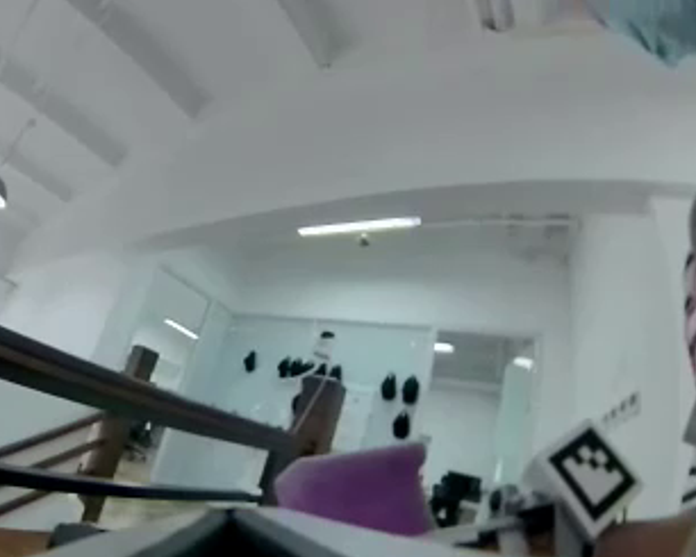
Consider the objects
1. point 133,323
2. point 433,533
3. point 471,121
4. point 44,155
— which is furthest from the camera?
point 44,155

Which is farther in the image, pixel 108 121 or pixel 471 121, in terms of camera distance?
pixel 108 121

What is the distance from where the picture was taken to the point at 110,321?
2934mm

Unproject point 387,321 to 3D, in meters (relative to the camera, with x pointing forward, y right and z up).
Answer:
(3.887, 0.438, -0.461)

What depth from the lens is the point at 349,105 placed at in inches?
98.80

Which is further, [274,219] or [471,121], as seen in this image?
[274,219]

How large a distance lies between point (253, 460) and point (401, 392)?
1.66m

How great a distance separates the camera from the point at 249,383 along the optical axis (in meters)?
4.05

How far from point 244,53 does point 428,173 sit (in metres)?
2.28

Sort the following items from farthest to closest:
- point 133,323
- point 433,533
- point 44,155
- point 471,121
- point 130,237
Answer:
1. point 44,155
2. point 133,323
3. point 130,237
4. point 471,121
5. point 433,533

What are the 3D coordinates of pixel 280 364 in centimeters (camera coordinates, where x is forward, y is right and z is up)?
(403.6, -77.2, -103.6)

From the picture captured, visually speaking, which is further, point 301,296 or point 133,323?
point 301,296

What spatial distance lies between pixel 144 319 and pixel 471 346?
12.408ft

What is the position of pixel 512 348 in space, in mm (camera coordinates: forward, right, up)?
(3825, 1815, -698)

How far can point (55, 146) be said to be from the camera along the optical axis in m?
3.54

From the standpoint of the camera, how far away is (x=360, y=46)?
2840mm

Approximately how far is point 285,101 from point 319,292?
225.2 cm

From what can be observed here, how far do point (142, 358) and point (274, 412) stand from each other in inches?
79.79

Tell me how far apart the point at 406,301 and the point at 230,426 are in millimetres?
3241

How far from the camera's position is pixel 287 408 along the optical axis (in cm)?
372.0

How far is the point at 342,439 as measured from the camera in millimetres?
3351

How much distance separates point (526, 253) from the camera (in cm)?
377.0

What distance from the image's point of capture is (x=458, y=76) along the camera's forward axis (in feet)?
7.47
